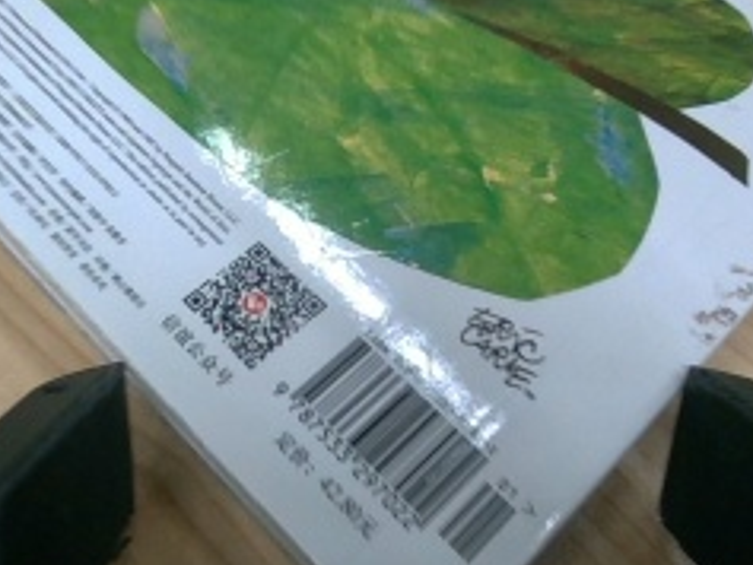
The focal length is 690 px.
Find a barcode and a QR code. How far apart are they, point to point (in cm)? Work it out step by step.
Barcode: at (420, 455), depth ≈ 9.2 cm
QR code: at (252, 303), depth ≈ 10.1 cm
Gap across the image ≈ 3.2 cm
Depth gap = 10.1 - 9.2 = 0.9 cm
Distance = sqrt(gap across the image^2 + depth gap^2) = sqrt(3.2^2 + 0.9^2) = 3.3 cm
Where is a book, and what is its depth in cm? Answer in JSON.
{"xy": [408, 214], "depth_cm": 10.8}
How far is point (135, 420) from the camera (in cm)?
10.7
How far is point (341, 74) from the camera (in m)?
0.119
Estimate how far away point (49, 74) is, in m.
0.120
